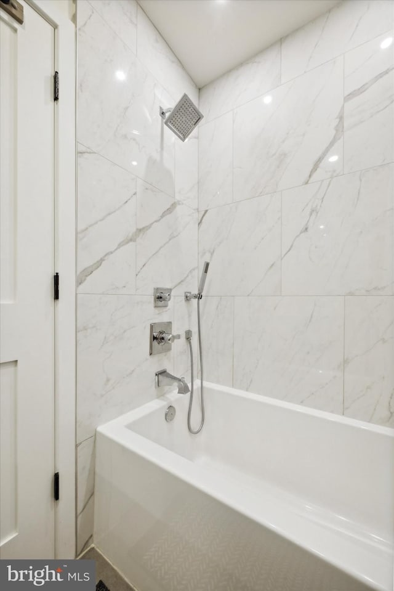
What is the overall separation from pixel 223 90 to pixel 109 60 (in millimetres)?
834

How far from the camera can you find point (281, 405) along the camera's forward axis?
1.40 metres

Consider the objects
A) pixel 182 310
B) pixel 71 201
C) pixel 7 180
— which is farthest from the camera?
pixel 182 310

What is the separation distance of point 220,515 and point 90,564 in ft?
2.24

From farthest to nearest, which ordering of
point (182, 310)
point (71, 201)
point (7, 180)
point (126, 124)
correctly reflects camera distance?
1. point (182, 310)
2. point (126, 124)
3. point (71, 201)
4. point (7, 180)

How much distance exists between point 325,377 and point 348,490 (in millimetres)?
497

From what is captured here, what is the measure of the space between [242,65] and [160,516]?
2.39m

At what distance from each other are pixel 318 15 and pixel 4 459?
246 centimetres

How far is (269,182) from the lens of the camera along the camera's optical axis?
1485 millimetres

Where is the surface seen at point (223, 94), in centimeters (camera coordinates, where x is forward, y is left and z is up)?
(169, -18, 134)

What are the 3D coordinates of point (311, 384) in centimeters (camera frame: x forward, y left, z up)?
(134, -61, -47)

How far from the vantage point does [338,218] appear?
1273mm

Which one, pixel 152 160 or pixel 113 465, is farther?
pixel 152 160

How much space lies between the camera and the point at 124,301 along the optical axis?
124 centimetres

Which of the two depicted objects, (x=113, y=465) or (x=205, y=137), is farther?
(x=205, y=137)

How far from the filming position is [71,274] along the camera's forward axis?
1.01 m

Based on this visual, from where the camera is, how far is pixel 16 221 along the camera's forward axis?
0.87 meters

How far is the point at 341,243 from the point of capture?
1264mm

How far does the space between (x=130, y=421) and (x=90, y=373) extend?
0.31 metres

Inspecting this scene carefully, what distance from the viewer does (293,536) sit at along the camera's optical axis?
25.1 inches

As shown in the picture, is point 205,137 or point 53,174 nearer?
point 53,174

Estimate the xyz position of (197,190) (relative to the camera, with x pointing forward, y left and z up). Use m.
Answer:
(1.80, 0.00, 0.74)

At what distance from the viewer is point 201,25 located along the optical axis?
140 cm
